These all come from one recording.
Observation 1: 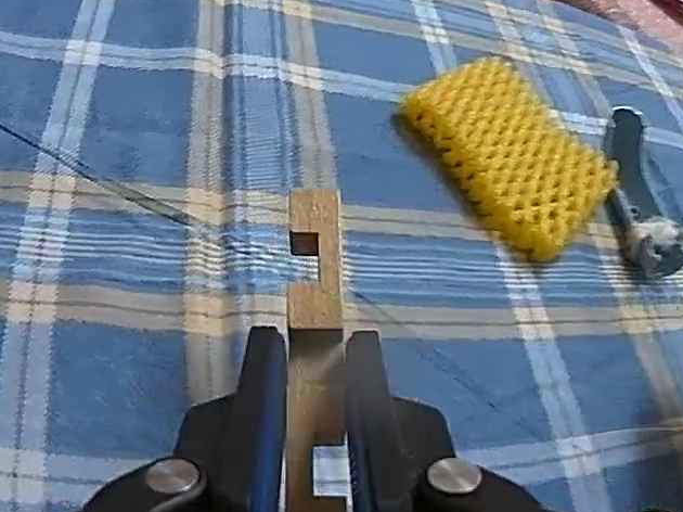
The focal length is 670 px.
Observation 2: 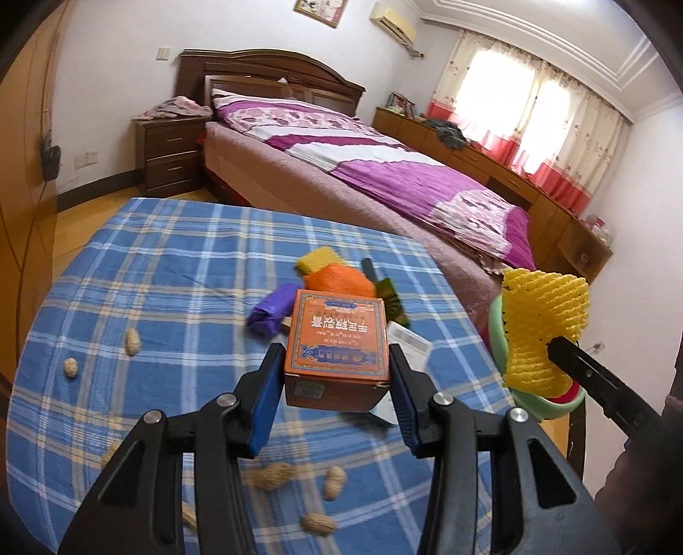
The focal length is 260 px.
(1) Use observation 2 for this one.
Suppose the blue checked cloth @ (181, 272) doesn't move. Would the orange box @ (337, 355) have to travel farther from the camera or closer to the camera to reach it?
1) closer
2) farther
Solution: 2
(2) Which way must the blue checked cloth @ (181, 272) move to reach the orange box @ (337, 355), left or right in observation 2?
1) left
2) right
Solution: 2
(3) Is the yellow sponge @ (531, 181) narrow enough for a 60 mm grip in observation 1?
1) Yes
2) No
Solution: 2
